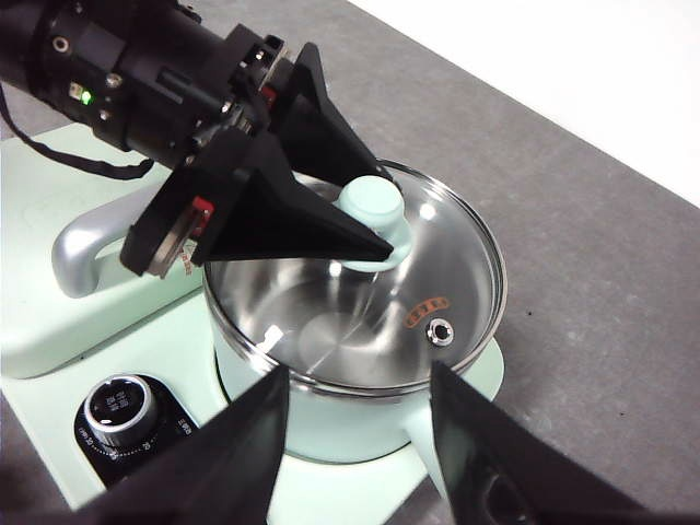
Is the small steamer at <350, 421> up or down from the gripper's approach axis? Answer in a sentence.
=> In gripper coordinates, pointing straight at the small steamer at <350, 421> requires the gripper to move down.
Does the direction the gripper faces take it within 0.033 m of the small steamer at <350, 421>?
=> Nope.
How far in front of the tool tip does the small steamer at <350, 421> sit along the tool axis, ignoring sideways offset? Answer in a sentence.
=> Along the gripper's pointing direction, the small steamer at <350, 421> lies ahead of the fingertips by 0.082 m.
